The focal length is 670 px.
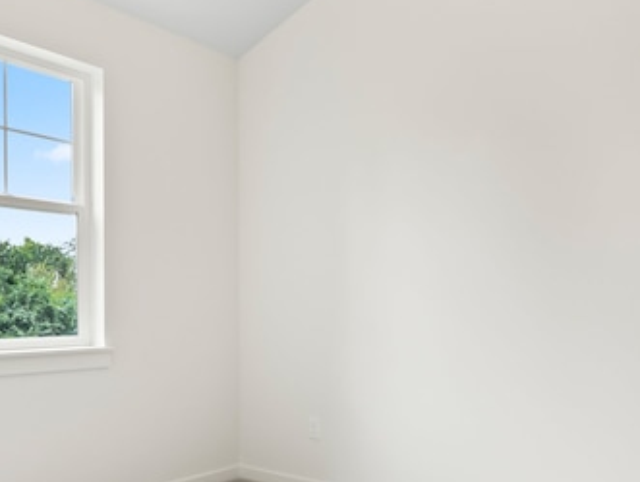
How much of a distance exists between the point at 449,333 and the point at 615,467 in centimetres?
93

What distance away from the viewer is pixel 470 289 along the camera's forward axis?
10.8ft

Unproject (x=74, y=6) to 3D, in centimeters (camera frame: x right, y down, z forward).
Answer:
(-122, -115, 337)

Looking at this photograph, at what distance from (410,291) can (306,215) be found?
0.80 m

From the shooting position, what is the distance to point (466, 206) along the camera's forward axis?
132 inches

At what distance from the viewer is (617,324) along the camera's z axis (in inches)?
115

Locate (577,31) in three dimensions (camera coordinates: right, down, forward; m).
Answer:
(1.10, -0.89, 3.13)

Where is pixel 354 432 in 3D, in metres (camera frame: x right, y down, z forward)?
(0.19, 1.06, 3.62)

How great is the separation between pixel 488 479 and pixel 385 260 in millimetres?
1202

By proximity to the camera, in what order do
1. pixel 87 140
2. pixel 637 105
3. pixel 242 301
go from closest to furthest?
pixel 637 105 → pixel 87 140 → pixel 242 301

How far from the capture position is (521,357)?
3.13 meters

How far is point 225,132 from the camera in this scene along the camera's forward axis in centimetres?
419

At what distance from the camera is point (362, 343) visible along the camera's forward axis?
3.63 m

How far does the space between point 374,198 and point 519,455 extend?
148 cm

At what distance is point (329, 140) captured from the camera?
3.86 metres

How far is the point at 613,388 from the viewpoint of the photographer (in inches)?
114

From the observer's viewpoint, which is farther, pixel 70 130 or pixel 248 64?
pixel 248 64

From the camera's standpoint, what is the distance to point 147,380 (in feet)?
11.7

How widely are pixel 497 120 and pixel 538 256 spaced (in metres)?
0.67

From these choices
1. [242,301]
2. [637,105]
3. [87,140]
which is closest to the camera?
[637,105]

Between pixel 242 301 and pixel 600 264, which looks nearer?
pixel 600 264

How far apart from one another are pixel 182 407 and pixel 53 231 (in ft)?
4.08
